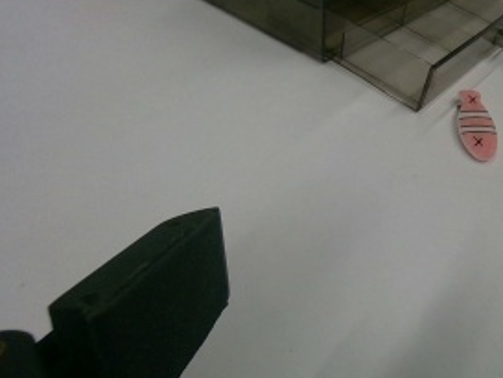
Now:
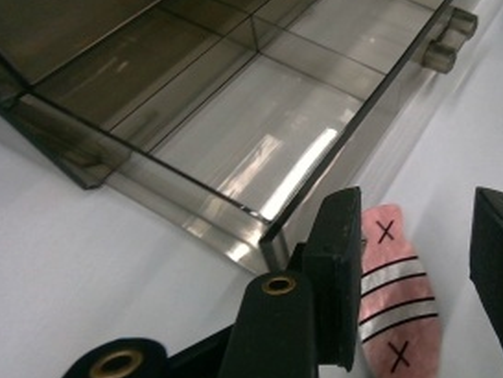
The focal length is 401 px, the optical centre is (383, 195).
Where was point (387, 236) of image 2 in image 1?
[473, 101]
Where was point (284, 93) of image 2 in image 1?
[415, 45]
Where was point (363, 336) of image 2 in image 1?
[460, 132]
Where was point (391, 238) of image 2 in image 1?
[475, 102]
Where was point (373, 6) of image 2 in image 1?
[463, 19]
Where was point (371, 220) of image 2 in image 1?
[465, 94]
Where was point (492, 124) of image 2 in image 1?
out of view
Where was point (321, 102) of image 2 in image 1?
[435, 52]
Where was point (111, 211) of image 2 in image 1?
[332, 72]
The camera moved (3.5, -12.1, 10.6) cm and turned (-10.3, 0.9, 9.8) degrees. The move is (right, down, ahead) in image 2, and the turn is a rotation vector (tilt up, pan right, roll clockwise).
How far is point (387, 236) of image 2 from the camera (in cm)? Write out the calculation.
Same point in image 1: (473, 101)
Lens distortion: small
With the camera's turn undone = (473, 101) rotated by (10.3, -0.9, -9.8) degrees = (447, 7)
Shift in y = 7 - 236 = -229 px
Pixels from centre = 7 - 195 = -188 px
Depth = (focal length · move down - pixels from centre · move ahead) / shift = (401 · (-12.1) - (-188) · 10.6) / (-229) = (-4852.1 - (-1992.8)) / (-229) = -2859.3 / (-229) = 12.5 cm
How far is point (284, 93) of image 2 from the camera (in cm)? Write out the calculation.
Same point in image 1: (415, 45)
Lens distortion: small
With the camera's turn undone = (415, 45) rotated by (10.3, -0.9, -9.8) degrees = (376, -47)
Shift in y = -47 - 93 = -140 px
Pixels from centre = -47 - 195 = -242 px
Depth = (focal length · move down - pixels from centre · move ahead) / shift = (401 · (-12.1) - (-242) · 10.6) / (-140) = (-4852.1 - (-2565.2)) / (-140) = -2286.9 / (-140) = 16.3 cm
